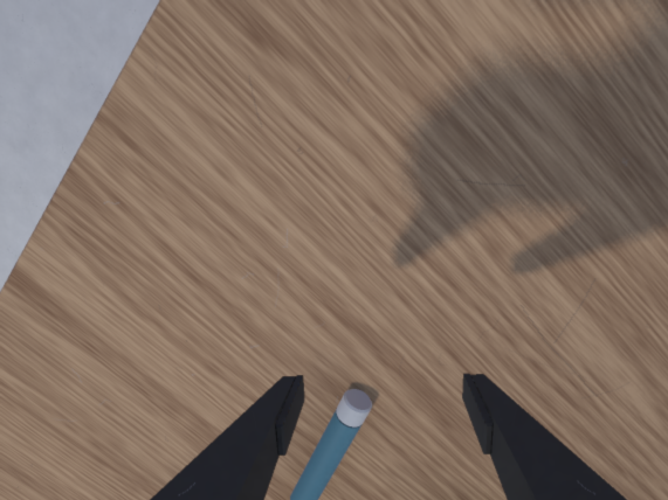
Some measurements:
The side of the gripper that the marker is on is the left.
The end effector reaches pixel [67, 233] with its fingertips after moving 16 cm left, 3 cm up and 9 cm forward.
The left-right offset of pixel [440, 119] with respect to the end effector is 2 cm right.
